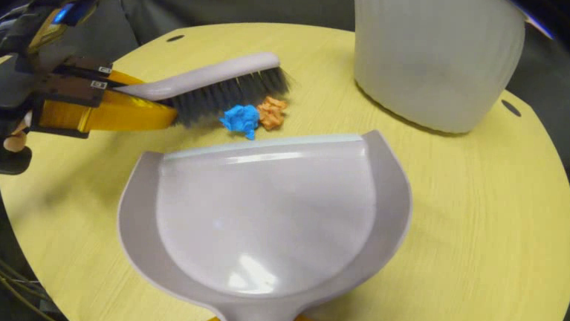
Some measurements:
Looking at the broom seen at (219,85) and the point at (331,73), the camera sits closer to the broom seen at (219,85).
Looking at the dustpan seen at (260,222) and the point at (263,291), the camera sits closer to the point at (263,291).
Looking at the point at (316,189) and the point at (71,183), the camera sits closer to the point at (316,189).
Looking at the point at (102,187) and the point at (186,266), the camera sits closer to the point at (186,266).
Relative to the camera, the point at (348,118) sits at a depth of 25.5cm.
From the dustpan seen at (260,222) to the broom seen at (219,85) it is 15.5cm.
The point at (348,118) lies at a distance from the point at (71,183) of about 36.2cm.
